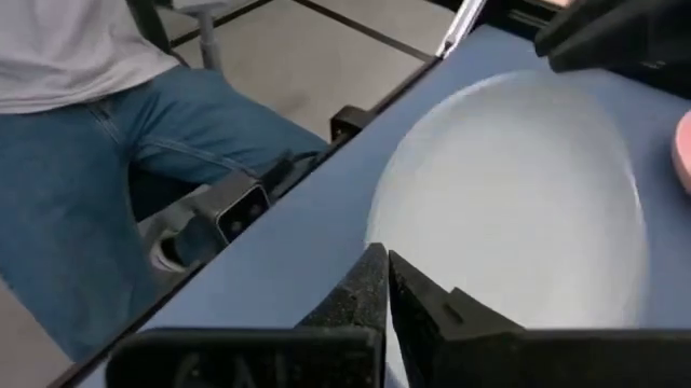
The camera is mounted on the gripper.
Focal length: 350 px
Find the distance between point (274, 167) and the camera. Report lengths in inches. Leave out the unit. 10.8
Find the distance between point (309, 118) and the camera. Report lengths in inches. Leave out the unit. 60.0
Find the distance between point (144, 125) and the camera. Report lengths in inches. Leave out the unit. 25.2
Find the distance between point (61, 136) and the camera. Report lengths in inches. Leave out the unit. 22.6
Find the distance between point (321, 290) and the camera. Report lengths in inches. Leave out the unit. 9.5
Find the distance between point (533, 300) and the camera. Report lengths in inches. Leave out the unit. 6.1
